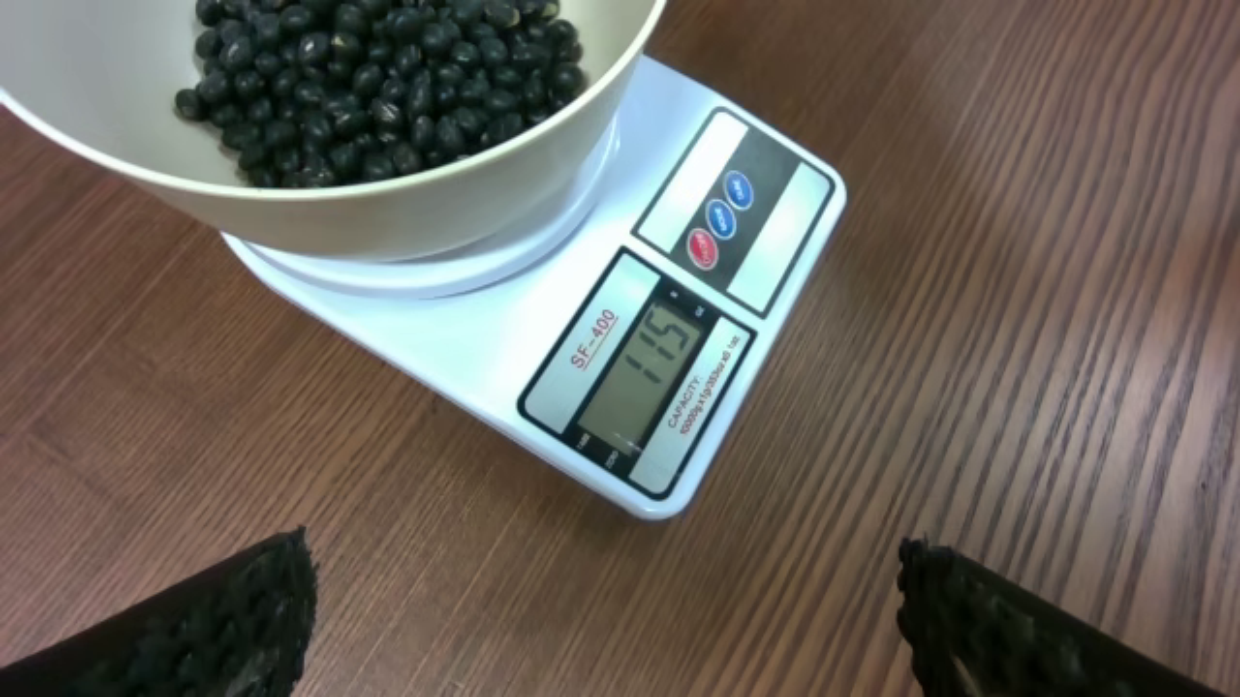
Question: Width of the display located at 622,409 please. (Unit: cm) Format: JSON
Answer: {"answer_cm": 2.0}

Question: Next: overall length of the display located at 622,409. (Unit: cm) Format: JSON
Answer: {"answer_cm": 5.0}

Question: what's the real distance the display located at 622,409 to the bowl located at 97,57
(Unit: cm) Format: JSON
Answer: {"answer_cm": 17.7}

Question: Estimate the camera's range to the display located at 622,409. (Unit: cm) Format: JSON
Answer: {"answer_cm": 20.3}

